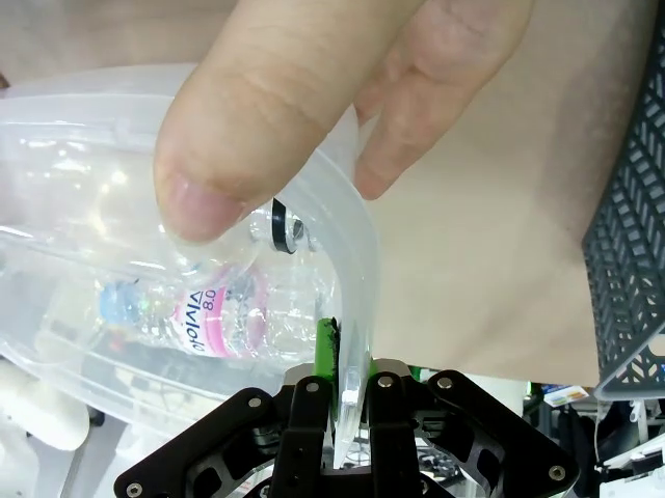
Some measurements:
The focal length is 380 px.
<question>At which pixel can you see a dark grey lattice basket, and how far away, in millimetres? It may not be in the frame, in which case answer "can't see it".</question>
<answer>(629, 229), 185 mm</answer>
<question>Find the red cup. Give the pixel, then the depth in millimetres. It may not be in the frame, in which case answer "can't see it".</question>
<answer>can't see it</answer>
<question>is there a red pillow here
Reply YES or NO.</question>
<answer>NO</answer>
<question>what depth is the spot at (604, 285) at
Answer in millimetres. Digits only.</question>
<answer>216</answer>
